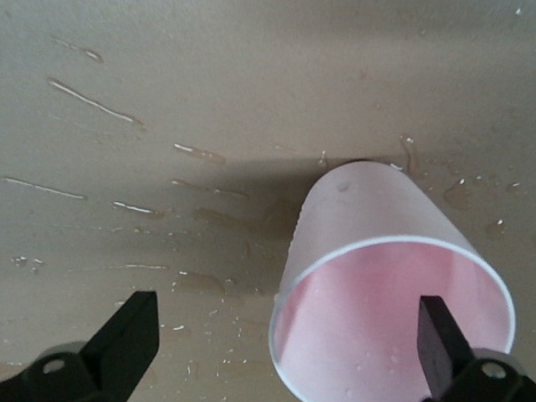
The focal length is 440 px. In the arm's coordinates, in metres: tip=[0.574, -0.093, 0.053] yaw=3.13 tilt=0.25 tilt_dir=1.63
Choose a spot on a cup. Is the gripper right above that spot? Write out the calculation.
Cup: at (344, 318)
Going straight down, the gripper lands at: (288, 319)
Gap right in the picture ≈ 0.022 m
Gap up in the picture ≈ -0.018 m
Picture right, in the arm's axes = (cos(yaw), sin(yaw)) = (cos(3.13), sin(3.13)) = (-1.000, 0.012)
Picture up, in the arm's axes = (-sin(yaw), cos(yaw)) = (-0.012, -1.000)
Move = gap right × picture right + gap up × picture up = 0.022 × (-1.000, 0.012) + (-0.018) × (-0.012, -1.000) = (-0.022, 0.018) m
New position = tip + move = (0.574, -0.093) + (-0.022, 0.018) = (0.552, -0.075) m
Length of the move = √((-0.022)² + 0.018²) = 0.028 m
Lined up (within 0.02 m)? 0.028 ≥ 0.02, so no
